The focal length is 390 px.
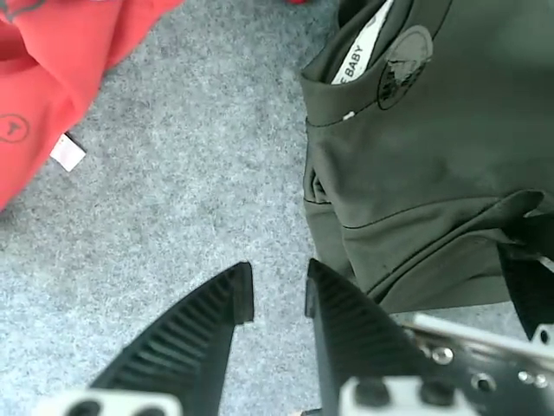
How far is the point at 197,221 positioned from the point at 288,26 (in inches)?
4.20

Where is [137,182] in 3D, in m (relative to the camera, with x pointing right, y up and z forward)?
(-0.072, 0.014, 0.203)

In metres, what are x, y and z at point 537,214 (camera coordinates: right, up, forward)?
(0.132, -0.003, 0.197)

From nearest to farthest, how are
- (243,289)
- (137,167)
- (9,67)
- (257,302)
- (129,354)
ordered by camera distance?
1. (129,354)
2. (243,289)
3. (9,67)
4. (137,167)
5. (257,302)

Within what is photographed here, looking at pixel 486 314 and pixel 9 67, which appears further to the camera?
pixel 486 314

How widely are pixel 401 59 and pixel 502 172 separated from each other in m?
0.079

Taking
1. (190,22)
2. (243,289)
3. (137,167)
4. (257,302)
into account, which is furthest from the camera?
(257,302)

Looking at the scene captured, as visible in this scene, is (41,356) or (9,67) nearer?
(9,67)

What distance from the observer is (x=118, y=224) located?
0.693ft

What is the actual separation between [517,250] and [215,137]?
0.528 feet

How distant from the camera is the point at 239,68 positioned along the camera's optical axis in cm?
18.3

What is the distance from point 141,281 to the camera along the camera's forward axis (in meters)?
0.225

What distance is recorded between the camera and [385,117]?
174 mm

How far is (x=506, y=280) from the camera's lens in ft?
0.647

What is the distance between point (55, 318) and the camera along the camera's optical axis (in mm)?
234

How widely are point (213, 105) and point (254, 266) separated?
91mm

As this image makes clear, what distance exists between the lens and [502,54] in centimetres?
17.0

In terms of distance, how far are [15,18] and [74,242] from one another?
0.115 meters

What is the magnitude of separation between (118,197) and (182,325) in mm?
127

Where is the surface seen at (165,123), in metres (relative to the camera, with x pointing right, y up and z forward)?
(-0.054, 0.042, 0.192)

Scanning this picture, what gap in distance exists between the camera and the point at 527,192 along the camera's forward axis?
7.55 inches

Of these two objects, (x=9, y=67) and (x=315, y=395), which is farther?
(x=315, y=395)

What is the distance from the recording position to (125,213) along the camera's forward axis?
209 mm
